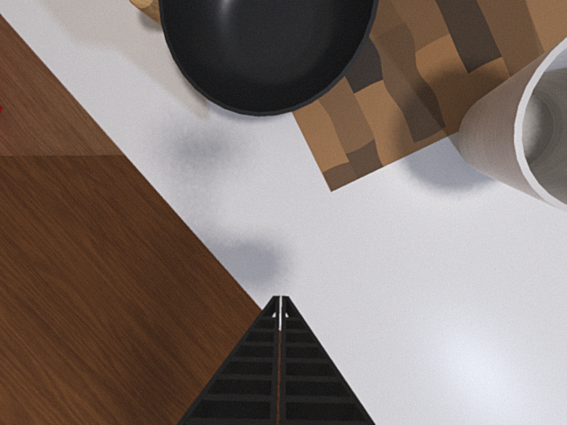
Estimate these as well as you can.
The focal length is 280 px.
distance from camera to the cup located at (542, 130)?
19.8 centimetres
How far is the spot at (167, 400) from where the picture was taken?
48.5 centimetres
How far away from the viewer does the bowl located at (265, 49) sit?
21.8 centimetres
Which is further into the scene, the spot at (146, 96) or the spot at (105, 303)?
the spot at (105, 303)
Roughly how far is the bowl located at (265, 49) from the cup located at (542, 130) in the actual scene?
21.1 centimetres
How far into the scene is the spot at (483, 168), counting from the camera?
18.1 centimetres
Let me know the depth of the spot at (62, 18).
24.6 centimetres
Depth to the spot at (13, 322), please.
39.3 centimetres
